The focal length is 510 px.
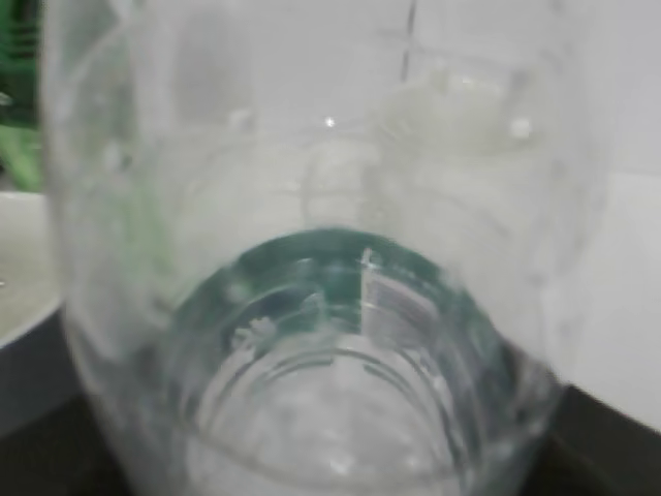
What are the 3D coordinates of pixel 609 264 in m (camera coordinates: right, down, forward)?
(0.141, 0.018, 0.260)

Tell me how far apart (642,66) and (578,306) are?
0.154m

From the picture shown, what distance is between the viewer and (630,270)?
0.844ft

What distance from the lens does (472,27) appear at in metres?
0.301

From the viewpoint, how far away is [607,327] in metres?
0.227

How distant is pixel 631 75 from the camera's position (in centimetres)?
29.7

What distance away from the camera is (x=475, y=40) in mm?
306

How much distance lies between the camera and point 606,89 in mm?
305

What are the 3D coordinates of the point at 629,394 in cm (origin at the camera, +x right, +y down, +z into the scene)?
(11.7, 6.5, 20.1)

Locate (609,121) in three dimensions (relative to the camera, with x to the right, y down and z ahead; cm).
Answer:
(17.1, -6.7, 31.6)

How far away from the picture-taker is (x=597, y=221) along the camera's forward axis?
28.7 cm

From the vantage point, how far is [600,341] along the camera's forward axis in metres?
0.221

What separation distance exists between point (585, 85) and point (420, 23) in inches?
4.14

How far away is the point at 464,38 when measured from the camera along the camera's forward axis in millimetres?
306
